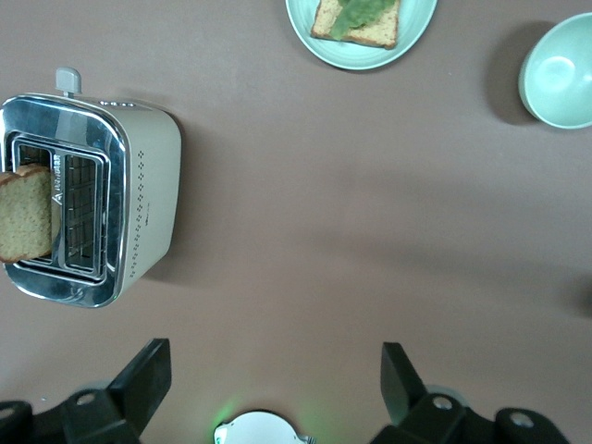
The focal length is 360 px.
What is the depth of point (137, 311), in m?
0.65
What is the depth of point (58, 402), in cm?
72.3
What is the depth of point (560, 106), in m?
0.49
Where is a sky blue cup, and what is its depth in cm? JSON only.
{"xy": [556, 73], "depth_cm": 49.0}
